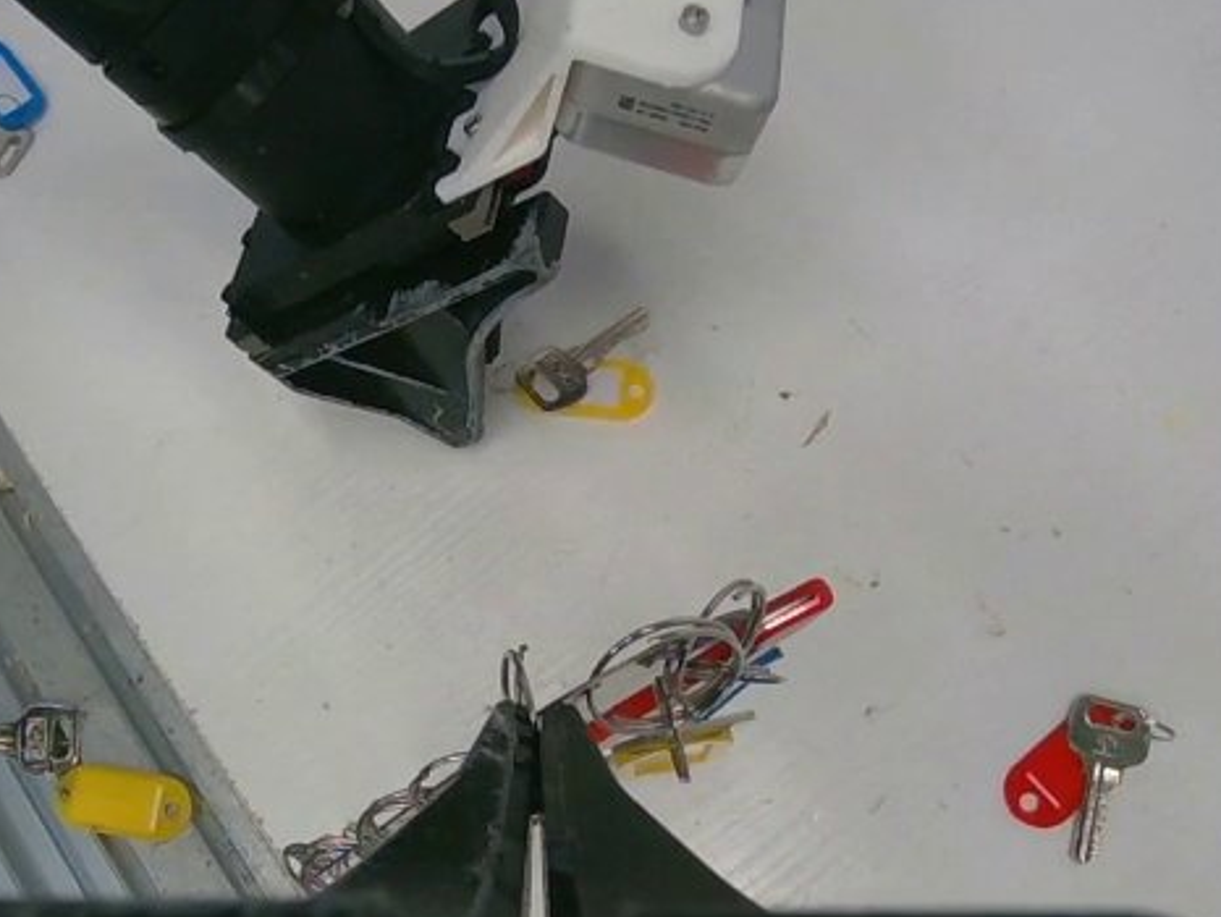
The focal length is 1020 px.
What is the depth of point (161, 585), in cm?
35.9
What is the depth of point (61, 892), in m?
0.344
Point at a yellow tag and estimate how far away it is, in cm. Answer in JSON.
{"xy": [635, 386], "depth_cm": 36.1}
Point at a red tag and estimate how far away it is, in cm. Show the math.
Location: (1049, 779)
Opposite edges: (1017, 818), (1078, 756)
Size in the image = √((1078 − 1017)² + (818 − 756)²) = 87 px
True size ≈ 2.8 cm
Distance = focal length × true size / size in the image = 1020 × 2.8 / 87 = 32.8 cm
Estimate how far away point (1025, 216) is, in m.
0.363
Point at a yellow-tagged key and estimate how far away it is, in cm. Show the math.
Location: (100, 797)
Opposite edges: (59, 795), (192, 811)
Size in the image = √((192 − 59)² + (811 − 795)²) = 134 px
True size ≈ 4.7 cm
Distance = focal length × true size / size in the image = 1020 × 4.7 / 134 = 35.8 cm
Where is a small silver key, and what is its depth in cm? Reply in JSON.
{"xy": [559, 370], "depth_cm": 36.3}
